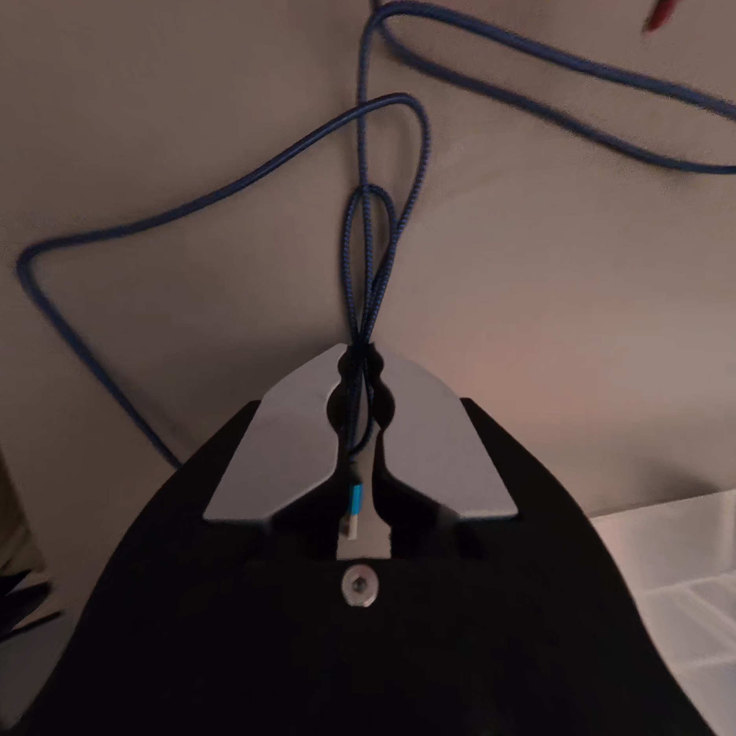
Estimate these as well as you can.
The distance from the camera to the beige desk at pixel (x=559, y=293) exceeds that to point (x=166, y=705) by 120mm.
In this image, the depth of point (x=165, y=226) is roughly 138mm.
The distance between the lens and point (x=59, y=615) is 265mm.
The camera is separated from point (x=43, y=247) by 132mm.
